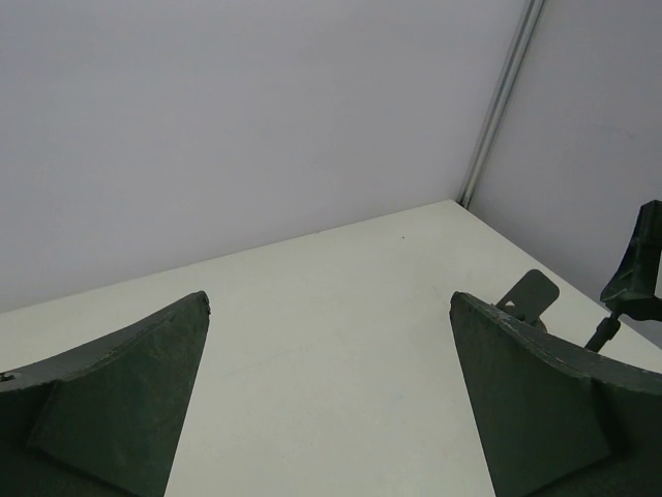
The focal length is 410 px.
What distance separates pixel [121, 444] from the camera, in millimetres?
91 millimetres
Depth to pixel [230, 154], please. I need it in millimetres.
656 millimetres
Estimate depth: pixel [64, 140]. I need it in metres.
0.519 metres
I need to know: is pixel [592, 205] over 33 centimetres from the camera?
Yes
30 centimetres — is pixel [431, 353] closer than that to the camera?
No
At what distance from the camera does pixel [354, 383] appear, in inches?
23.2 inches
